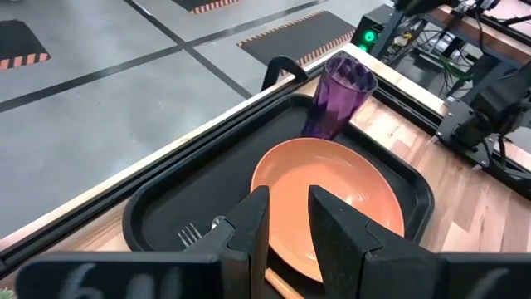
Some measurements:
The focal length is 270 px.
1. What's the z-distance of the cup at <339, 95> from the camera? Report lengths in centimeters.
42.7 centimeters, roughly.
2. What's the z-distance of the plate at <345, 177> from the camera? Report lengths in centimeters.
49.0 centimeters, roughly.
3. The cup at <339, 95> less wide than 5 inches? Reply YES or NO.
YES
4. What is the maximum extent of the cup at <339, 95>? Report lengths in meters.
0.145 meters, roughly.
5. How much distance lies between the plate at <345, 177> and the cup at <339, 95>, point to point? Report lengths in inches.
Estimated: 6.0 inches.
